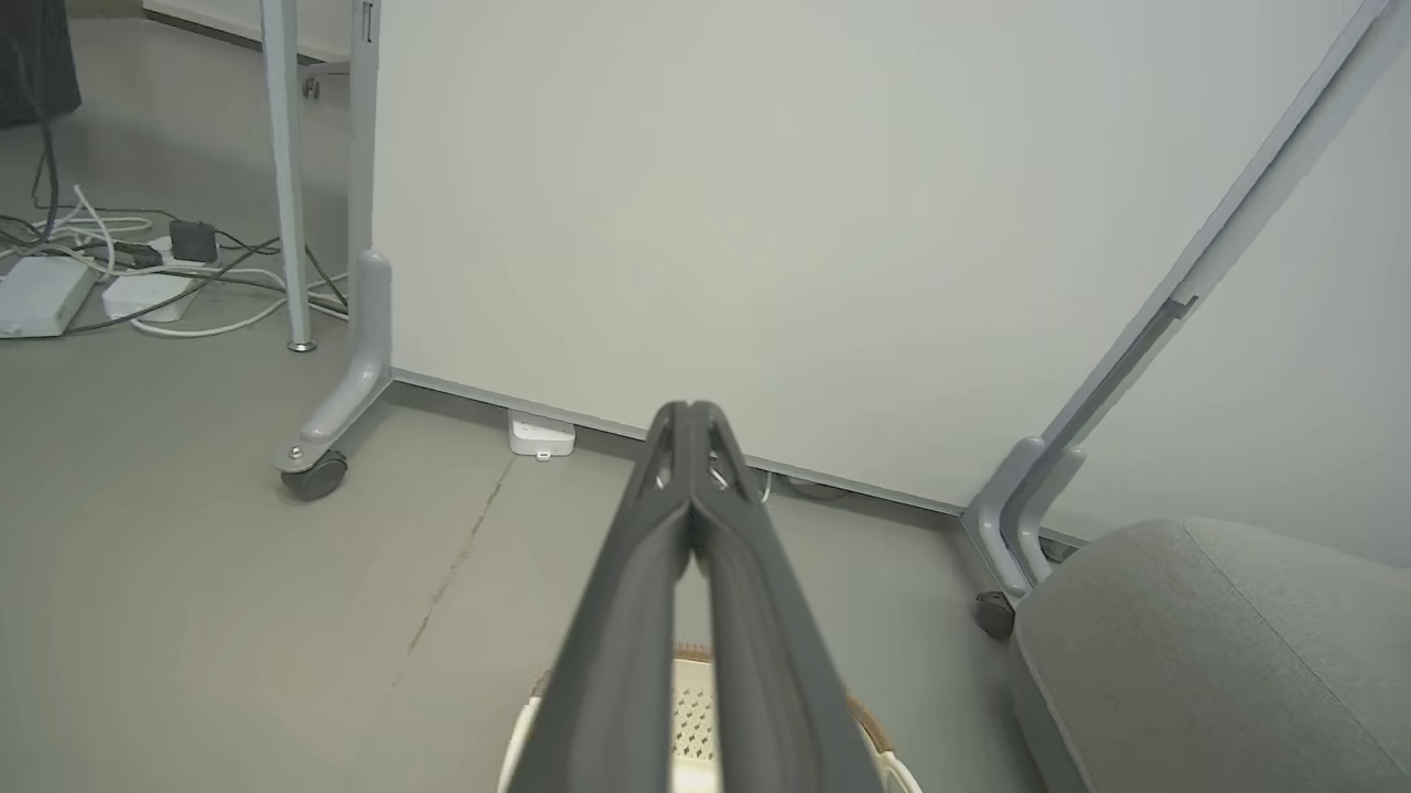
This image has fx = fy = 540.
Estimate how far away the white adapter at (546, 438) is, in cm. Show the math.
Physical size ≈ 9.3 cm
Opposite edges: (509, 430), (573, 445)
Apparent size = √((573 - 509)² + (445 - 430)²) = 66 px
Distance = focal length · physical size / apparent size = 540 · 9.3 / 66 = 76.1 cm
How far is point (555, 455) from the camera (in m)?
0.802
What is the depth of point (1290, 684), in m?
0.375
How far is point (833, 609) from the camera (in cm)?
72.0
